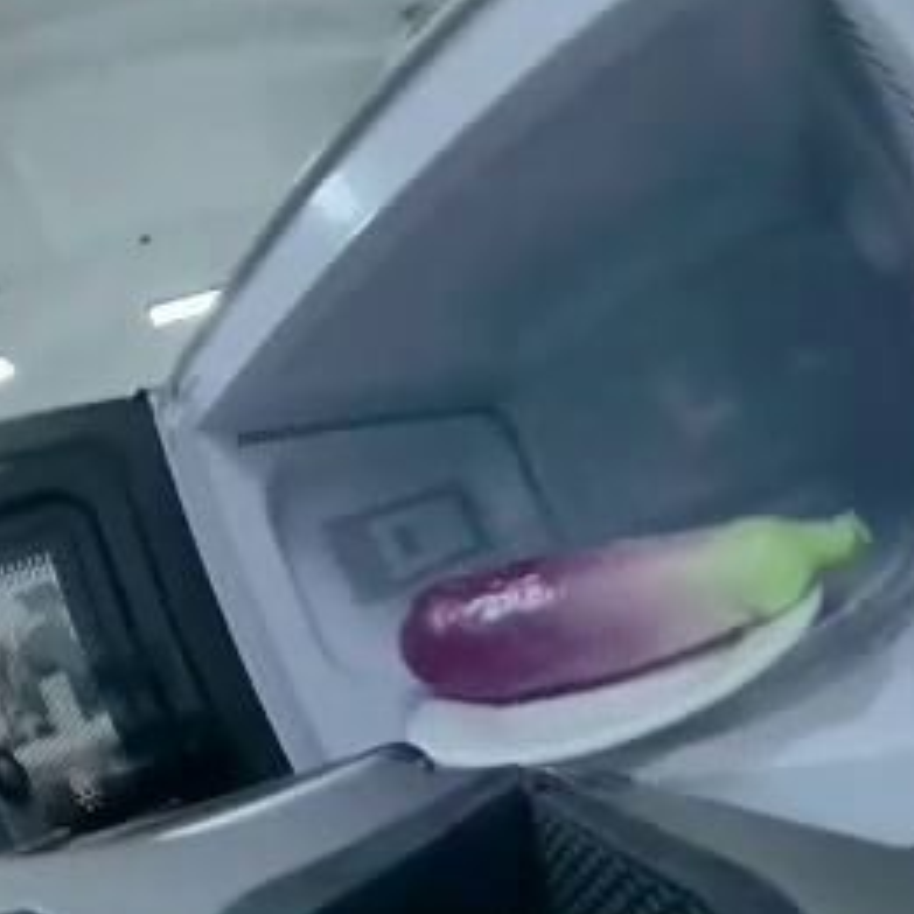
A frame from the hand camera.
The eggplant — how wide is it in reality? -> 3.8 centimetres
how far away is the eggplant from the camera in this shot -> 15.3 centimetres
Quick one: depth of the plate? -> 14.6 centimetres
